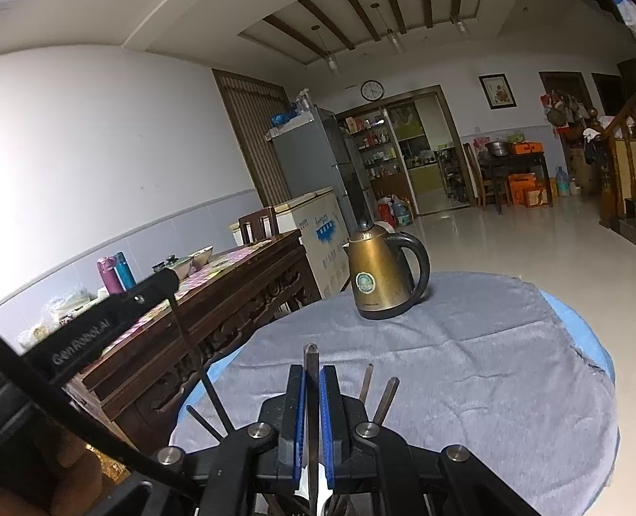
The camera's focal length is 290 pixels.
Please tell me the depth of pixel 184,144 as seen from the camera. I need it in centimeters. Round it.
207 centimeters
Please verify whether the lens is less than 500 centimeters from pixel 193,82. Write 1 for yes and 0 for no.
1
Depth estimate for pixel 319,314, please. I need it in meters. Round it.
0.83 meters
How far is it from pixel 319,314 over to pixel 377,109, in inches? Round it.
179 inches
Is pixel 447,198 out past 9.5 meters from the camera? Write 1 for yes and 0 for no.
0
